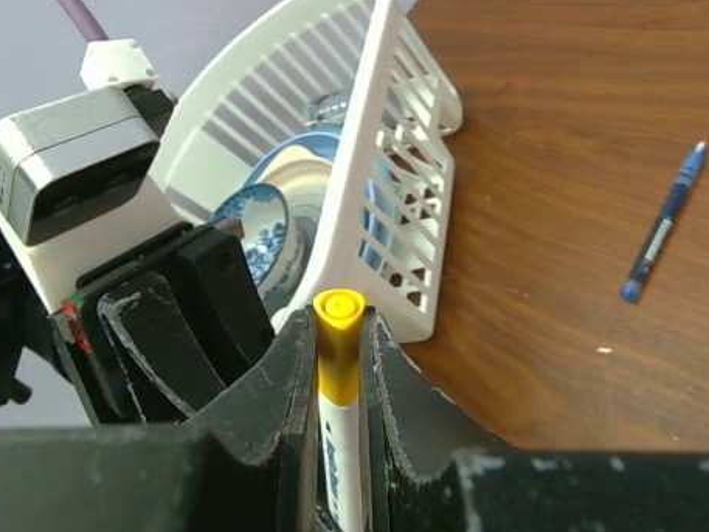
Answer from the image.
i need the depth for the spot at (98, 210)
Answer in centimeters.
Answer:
19.4 cm
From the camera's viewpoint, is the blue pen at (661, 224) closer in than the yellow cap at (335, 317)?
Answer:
No
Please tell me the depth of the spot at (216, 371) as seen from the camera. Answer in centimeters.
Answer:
23.0 cm
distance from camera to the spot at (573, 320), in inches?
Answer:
16.2 in
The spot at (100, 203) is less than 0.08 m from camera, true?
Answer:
No
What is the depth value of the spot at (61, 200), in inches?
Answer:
6.8 in
